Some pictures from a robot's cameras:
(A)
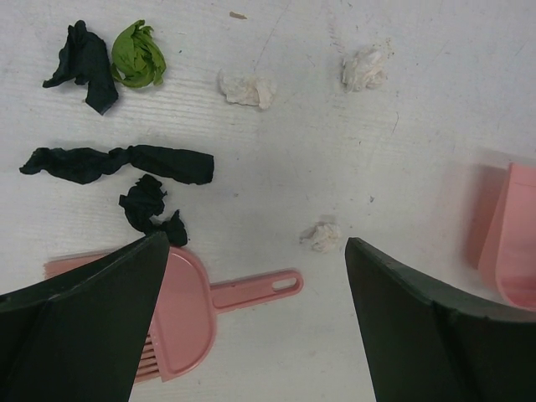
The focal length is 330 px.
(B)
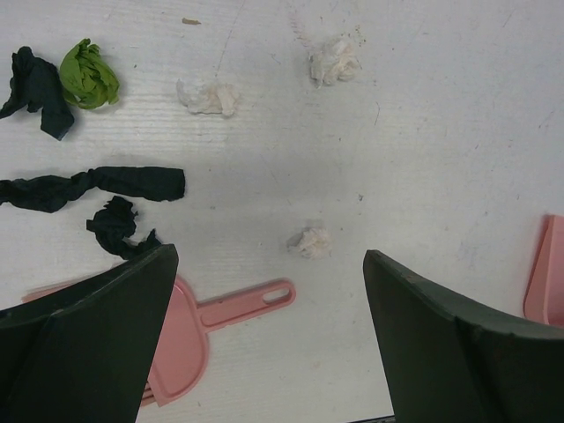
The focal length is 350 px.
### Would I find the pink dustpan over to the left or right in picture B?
Right.

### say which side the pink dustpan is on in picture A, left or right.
Right.

